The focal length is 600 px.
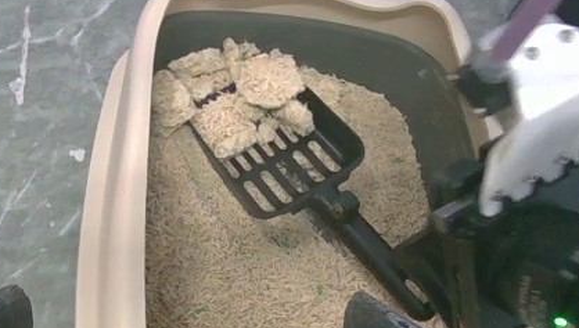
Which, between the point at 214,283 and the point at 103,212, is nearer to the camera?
the point at 103,212

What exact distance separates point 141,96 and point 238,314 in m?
0.16

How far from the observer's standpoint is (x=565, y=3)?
50.3cm

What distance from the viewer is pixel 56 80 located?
479mm

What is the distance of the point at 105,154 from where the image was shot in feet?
1.29

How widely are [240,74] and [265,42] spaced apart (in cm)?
3.4

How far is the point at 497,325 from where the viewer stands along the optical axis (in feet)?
1.00

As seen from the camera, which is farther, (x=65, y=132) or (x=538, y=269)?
(x=65, y=132)

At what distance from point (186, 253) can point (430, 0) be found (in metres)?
0.25

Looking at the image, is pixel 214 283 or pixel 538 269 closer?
pixel 538 269

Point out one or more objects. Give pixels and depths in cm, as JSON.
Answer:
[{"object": "black slotted scoop", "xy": [287, 169], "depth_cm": 45.4}]

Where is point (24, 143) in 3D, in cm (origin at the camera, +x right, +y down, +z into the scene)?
(-20.4, -1.7, 44.2)

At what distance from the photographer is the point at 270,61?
49.4 cm

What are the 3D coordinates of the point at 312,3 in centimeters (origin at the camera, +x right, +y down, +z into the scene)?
(1.5, -11.9, 46.8)

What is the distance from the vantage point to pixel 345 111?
515mm

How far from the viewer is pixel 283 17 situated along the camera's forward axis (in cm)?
47.4

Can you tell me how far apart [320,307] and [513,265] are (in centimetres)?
16.9

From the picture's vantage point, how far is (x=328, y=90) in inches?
20.36
